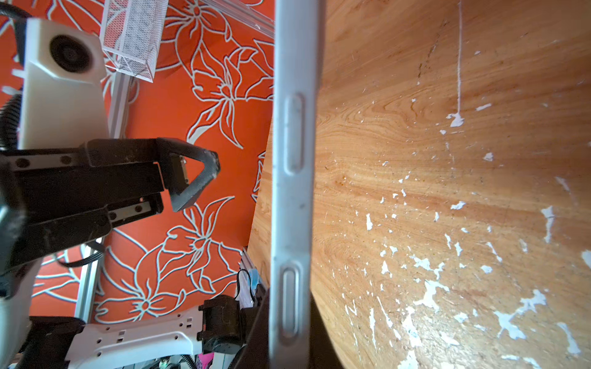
- Which one is more distant from the lens: pixel (468, 318) or pixel (109, 299)?
= pixel (109, 299)
- How far away does pixel (173, 257) sit from the point where this was shot in metres? Digits only.
= 0.67
- Find the distance between pixel (201, 15) and the camera. In metres, please. Digits only.
= 0.65
- pixel (219, 104) vs pixel (449, 201), which is further away
= pixel (219, 104)
- How far is pixel (150, 281) from where the picture was taken in metres? Digits only.
= 0.64
- How far are pixel (219, 104) and pixel (449, 201) from each other in metres? Digits only.
= 0.67
